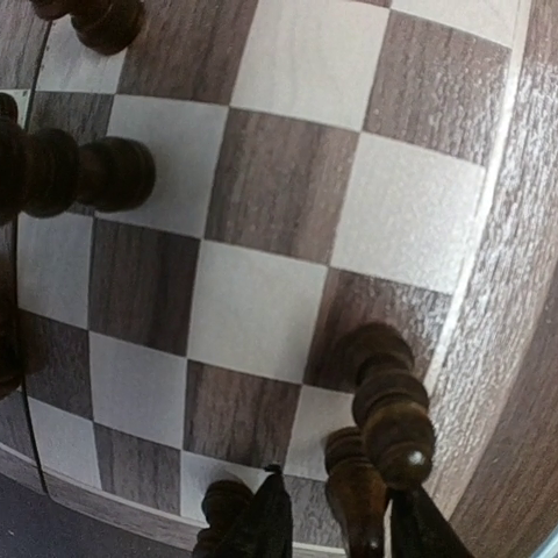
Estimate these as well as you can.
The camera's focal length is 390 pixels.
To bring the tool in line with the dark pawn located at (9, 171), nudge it left.
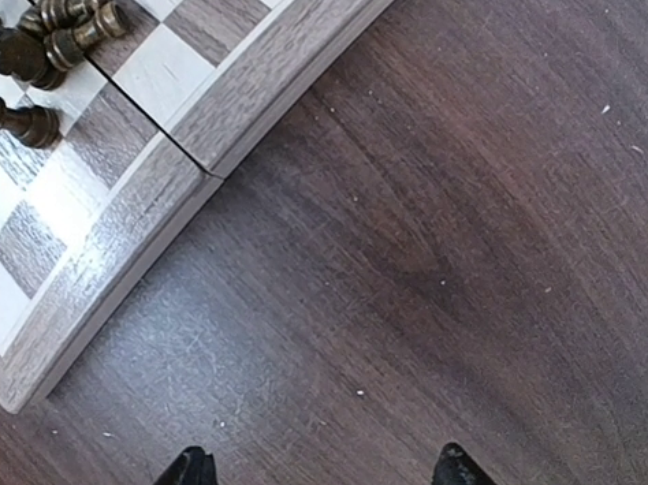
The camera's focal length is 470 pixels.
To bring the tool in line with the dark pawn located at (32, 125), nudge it left.
